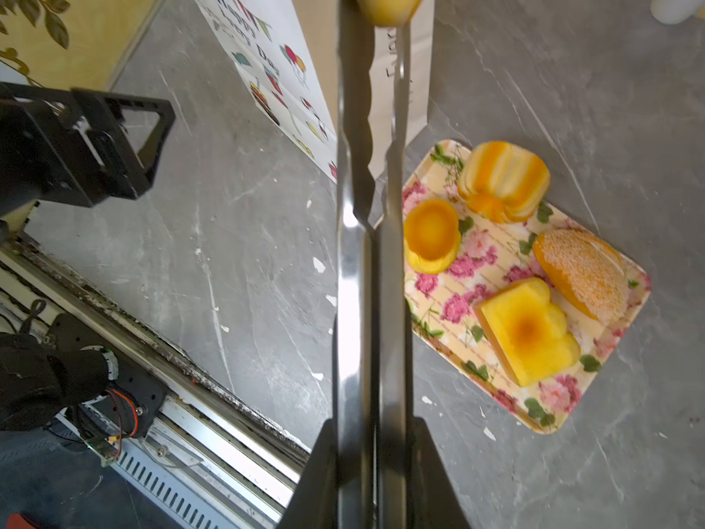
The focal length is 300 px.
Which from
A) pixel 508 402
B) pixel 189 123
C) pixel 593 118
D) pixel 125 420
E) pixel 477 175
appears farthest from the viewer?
pixel 189 123

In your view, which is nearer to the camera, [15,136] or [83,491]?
[15,136]

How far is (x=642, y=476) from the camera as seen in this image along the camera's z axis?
305 millimetres

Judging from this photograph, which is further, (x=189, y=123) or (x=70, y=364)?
(x=189, y=123)

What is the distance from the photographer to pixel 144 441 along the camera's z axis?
408 mm

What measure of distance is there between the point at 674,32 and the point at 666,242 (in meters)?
0.262

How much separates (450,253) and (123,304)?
0.468m

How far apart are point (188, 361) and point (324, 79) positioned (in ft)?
1.249

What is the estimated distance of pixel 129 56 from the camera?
0.501 meters

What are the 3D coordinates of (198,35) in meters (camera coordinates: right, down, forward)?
(-0.242, -0.337, 0.485)

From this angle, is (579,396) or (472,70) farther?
(472,70)

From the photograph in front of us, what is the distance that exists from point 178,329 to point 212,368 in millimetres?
74

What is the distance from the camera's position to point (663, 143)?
346 millimetres

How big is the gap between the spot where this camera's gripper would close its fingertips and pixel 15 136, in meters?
0.267

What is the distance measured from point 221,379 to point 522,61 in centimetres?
56.8

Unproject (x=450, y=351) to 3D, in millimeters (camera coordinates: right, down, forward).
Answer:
(120, 98, 355)

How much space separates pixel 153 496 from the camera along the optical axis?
395 millimetres

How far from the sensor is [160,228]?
457mm

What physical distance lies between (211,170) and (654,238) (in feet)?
1.922

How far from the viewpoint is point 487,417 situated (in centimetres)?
34.0

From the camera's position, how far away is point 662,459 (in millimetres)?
303

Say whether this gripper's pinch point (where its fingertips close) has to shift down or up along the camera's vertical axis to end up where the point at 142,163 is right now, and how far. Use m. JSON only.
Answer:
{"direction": "up", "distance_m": 0.125}

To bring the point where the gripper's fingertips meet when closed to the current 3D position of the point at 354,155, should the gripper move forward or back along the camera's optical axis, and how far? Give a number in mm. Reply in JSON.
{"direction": "back", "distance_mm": 25}

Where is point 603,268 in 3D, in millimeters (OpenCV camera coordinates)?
(260, 4, 293)

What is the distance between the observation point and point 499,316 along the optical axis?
302 millimetres

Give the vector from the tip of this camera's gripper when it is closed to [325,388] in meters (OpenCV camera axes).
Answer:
(-0.038, 0.095, 0.284)

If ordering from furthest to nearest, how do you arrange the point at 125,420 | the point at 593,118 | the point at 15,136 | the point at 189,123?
the point at 189,123 → the point at 125,420 → the point at 593,118 → the point at 15,136
